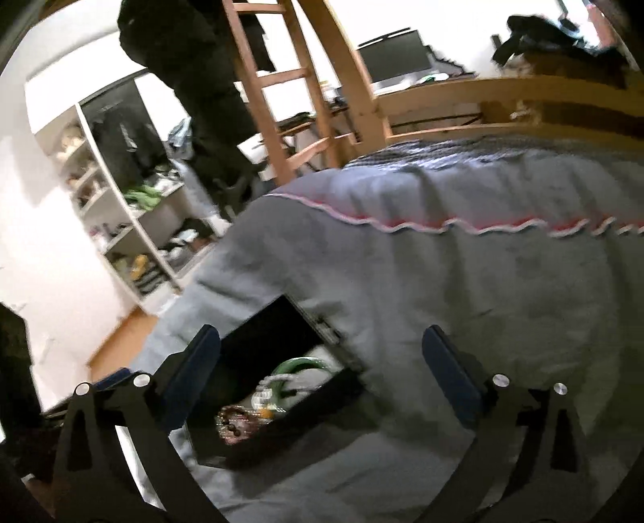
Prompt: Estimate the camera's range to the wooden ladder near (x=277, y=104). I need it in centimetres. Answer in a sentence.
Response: The range from the camera to the wooden ladder near (x=277, y=104) is 229.9 centimetres.

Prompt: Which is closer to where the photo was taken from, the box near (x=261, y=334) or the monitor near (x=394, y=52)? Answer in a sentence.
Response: Of the monitor near (x=394, y=52) and the box near (x=261, y=334), the one nearer the lens is the box.

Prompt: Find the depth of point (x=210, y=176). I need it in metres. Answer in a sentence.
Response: From the viewpoint of this photo, point (x=210, y=176) is 1.335 metres away.

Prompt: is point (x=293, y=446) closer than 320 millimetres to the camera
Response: yes

